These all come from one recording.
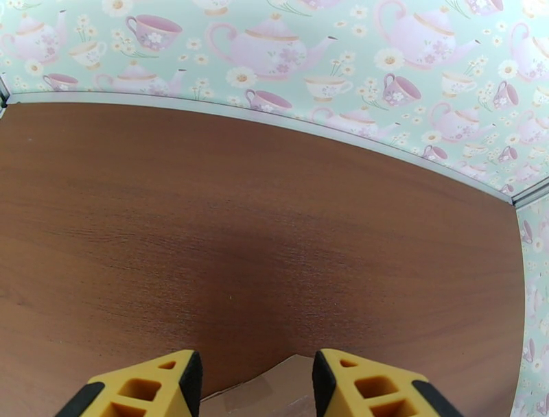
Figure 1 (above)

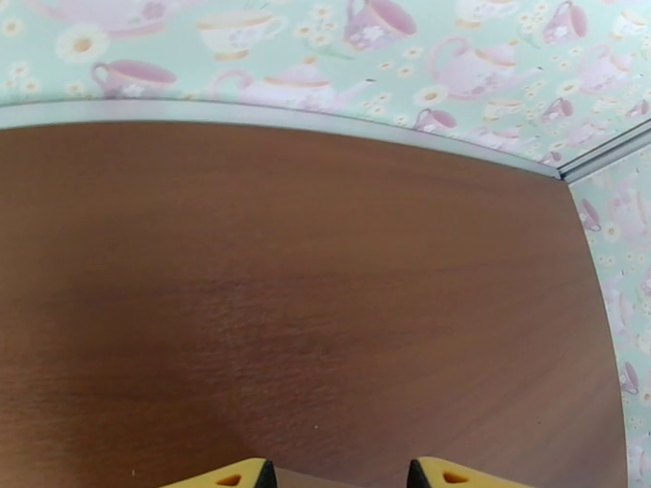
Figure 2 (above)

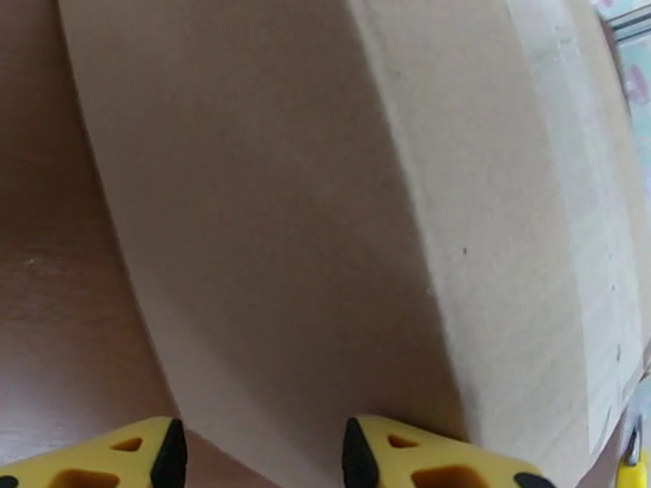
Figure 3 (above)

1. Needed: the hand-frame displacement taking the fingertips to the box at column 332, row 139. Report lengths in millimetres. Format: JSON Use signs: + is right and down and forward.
{"right_mm": 8, "down_mm": -52, "forward_mm": 21}
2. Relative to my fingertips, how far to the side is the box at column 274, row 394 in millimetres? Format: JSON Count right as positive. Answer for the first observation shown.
{"right_mm": 14}
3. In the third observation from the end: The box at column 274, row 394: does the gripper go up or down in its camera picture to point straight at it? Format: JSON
{"result": "down"}
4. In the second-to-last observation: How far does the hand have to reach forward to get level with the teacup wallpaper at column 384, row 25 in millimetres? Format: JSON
{"result_mm": 263}
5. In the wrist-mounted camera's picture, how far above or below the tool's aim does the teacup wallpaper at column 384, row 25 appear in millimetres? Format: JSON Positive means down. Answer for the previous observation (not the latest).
{"down_mm": -127}
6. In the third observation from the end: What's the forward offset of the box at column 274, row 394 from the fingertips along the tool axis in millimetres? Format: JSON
{"result_mm": 90}
